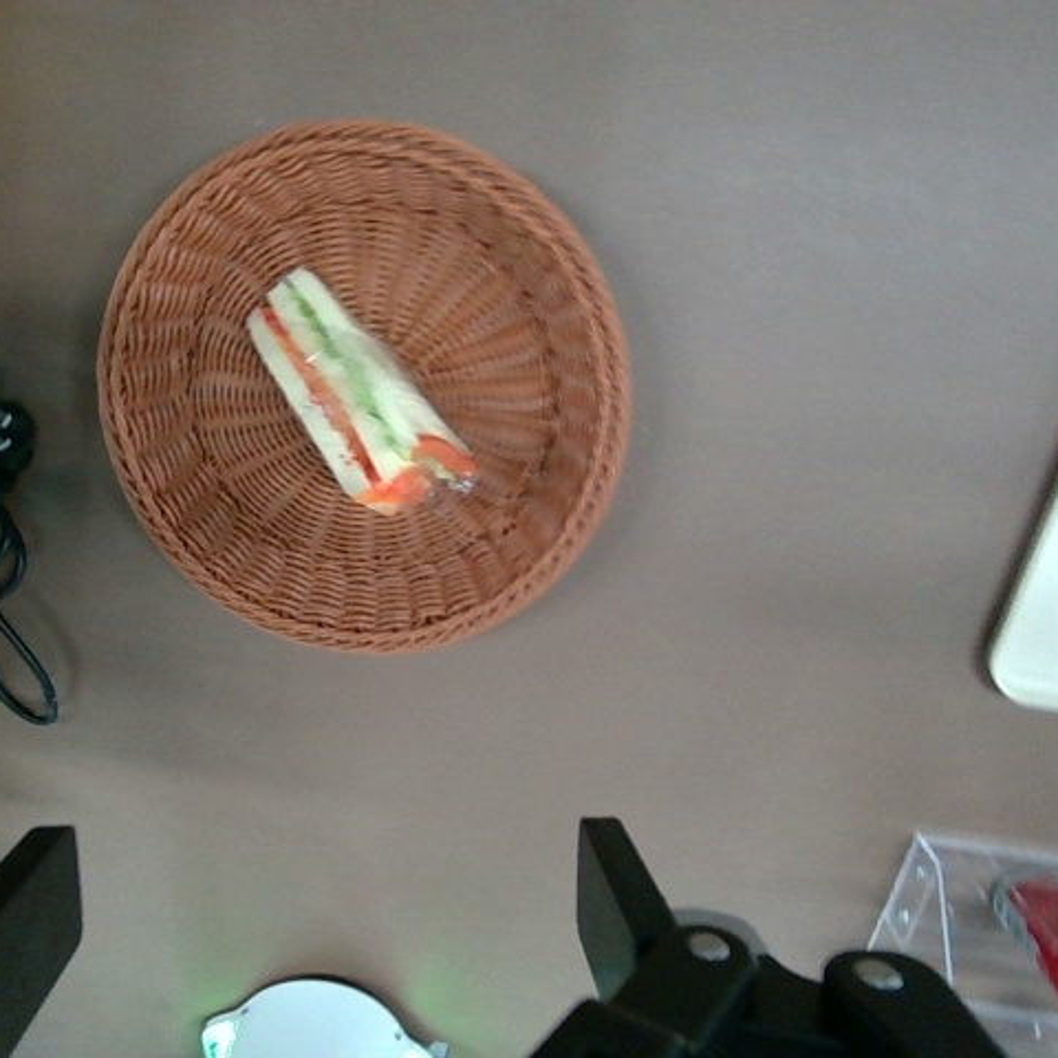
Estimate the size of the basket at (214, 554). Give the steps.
Actual size: about 29.1 cm
Edges: (98, 386), (629, 386)
Apparent size = 629 - 98 = 531 px
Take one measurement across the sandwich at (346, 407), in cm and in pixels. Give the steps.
Actual size: about 5.9 cm
Edges: (309, 438), (398, 365)
Apparent size = sqrt((398 - 309)^2 + (438 - 365)^2) = 115 px
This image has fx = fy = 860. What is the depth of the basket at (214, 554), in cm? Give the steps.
Distance = focal length * actual size / apparent size = 860 * 29.1 / 531 = 47.1 cm
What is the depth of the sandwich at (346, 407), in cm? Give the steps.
Distance = focal length * actual size / apparent size = 860 * 5.9 / 115 = 44.1 cm
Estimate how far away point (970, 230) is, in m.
0.471
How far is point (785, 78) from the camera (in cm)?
45.1
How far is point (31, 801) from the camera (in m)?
0.638
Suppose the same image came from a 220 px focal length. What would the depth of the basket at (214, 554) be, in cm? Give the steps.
Distance = focal length * actual size / apparent size = 220 * 29.1 / 531 = 12.1 cm
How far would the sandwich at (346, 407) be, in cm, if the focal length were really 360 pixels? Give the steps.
Distance = focal length * actual size / apparent size = 360 * 5.9 / 115 = 18.5 cm
